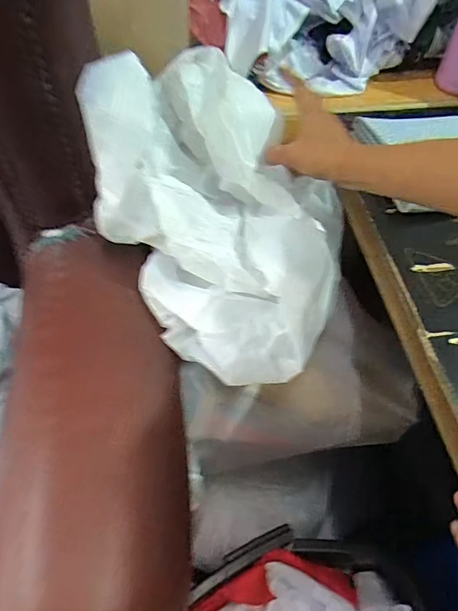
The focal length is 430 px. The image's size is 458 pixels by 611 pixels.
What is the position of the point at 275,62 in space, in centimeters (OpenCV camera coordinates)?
(7.4, -38.8, 70.1)

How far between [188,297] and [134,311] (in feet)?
0.230

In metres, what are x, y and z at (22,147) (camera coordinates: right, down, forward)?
(-0.233, -0.177, 0.484)

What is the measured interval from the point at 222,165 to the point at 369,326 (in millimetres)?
364

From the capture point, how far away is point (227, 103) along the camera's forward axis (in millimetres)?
533

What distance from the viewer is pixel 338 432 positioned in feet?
2.264

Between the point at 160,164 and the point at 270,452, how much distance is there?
18.03 inches

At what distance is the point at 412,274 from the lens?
1.707 ft

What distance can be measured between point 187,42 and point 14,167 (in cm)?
36.4

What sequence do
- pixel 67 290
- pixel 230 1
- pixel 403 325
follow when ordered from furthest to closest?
1. pixel 230 1
2. pixel 67 290
3. pixel 403 325

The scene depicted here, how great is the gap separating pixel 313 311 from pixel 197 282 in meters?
0.148

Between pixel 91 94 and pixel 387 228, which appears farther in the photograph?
pixel 387 228

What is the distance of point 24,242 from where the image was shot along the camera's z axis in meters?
0.576

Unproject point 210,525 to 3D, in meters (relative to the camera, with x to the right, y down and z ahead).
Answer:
(-0.037, 0.431, 0.846)

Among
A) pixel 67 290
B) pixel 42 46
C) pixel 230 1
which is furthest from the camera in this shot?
pixel 230 1

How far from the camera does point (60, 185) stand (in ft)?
1.730

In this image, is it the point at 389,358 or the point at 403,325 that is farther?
the point at 389,358

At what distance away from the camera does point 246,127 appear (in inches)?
21.68

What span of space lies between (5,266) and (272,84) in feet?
1.771

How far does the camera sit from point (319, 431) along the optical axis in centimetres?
66.6

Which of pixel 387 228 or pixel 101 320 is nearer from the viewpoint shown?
pixel 101 320

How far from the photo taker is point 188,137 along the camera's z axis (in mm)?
612

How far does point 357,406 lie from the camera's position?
0.683 metres
